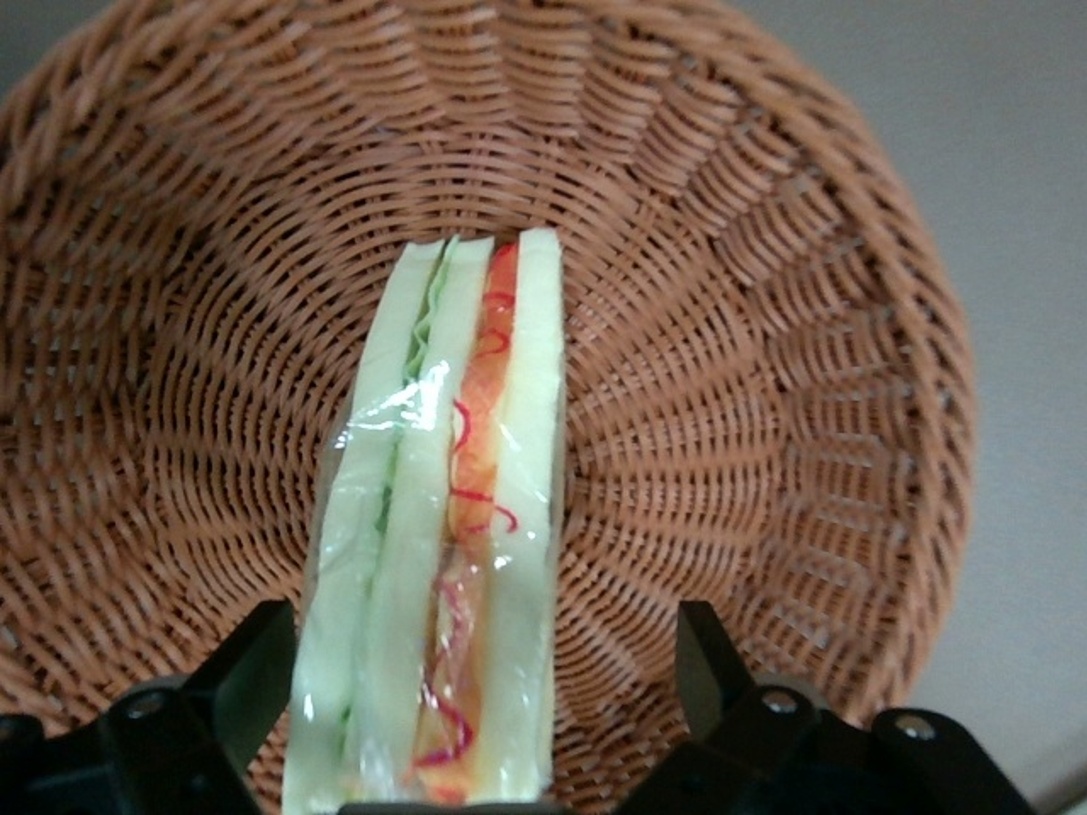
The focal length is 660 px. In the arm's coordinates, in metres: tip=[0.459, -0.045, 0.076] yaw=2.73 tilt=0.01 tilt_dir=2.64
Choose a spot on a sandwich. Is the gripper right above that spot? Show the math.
Sandwich: pixel (439, 544)
Where the gripper would land: (499, 627)
Error right in the image ≈ -0.010 m
Error up in the image ≈ 0.031 m
Image right, in the arm's axes = (cos(yaw), sin(yaw)) = (cos(2.73), sin(2.73)) = (-0.916, 0.400)
Image up, in the arm's axes = (-sin(yaw), cos(yaw)) = (-0.400, -0.916)
Move = error right * image right + error up * image up = -0.010 * (-0.916, 0.400) + 0.031 * (-0.400, -0.916) = (-0.003, -0.032) m
Goal = tip + move = (0.459, -0.045) + (-0.003, -0.032) = (0.456, -0.077) m
Distance to move = sqrt((-0.003)^2 + (-0.032)^2) = 0.032 m
Lined up (within 0.02 m)? 0.032 >= 0.02, so no
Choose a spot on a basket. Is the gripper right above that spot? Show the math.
Basket: pixel (765, 391)
Where the gripper would land: (499, 627)
Error right in the image ≈ 0.085 m
Error up in the image ≈ 0.050 m
Image right, in the arm's axes = (cos(yaw), sin(yaw)) = (cos(2.73), sin(2.73)) = (-0.916, 0.400)
Image up, in the arm's axes = (-sin(yaw), cos(yaw)) = (-0.400, -0.916)
Move = error right * image right + error up * image up = 0.085 * (-0.916, 0.400) + 0.050 * (-0.400, -0.916) = (-0.098, -0.012) m
Goal = tip + move = (0.459, -0.045) + (-0.098, -0.012) = (0.361, -0.057) m
Distance to move = sqrt((-0.098)^2 + (-0.012)^2) = 0.099 m
Lined up (within 0.02 m)? 0.099 >= 0.02, so no
